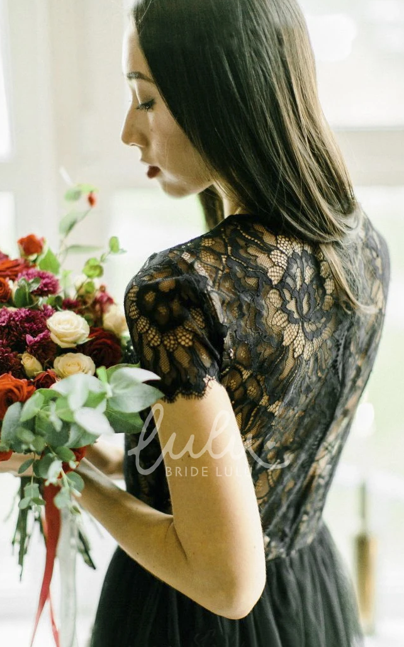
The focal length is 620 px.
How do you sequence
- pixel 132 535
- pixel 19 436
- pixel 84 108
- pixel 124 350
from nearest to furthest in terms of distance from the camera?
pixel 19 436 → pixel 132 535 → pixel 124 350 → pixel 84 108

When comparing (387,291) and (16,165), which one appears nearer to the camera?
(387,291)

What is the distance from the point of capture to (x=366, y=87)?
1.32 metres

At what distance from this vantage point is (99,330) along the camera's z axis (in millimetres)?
862

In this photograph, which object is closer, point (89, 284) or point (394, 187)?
point (89, 284)

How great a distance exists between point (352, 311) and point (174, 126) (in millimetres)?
312

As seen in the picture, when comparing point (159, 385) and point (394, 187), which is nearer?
point (159, 385)

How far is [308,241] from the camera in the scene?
74 centimetres

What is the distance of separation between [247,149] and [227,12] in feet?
0.49

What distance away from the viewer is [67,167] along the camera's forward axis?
1.33 metres

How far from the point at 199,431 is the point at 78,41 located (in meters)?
0.98

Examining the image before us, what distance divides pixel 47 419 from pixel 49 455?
0.05 m

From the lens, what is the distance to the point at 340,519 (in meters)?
1.54

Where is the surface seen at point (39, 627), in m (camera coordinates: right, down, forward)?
(-0.39, 0.73, 1.49)

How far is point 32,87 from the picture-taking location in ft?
4.20

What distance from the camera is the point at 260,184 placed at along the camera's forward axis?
72 cm

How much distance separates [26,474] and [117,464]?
0.25m

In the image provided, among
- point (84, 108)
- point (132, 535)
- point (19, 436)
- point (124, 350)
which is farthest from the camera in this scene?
point (84, 108)

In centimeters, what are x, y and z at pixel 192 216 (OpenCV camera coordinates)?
(-2, -24, 142)

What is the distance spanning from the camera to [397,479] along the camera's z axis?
1.50 meters

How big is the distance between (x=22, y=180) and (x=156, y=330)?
2.71 ft

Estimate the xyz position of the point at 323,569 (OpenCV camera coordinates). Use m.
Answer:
(0.18, 0.37, 0.94)

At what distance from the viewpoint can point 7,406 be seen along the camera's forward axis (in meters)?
0.69
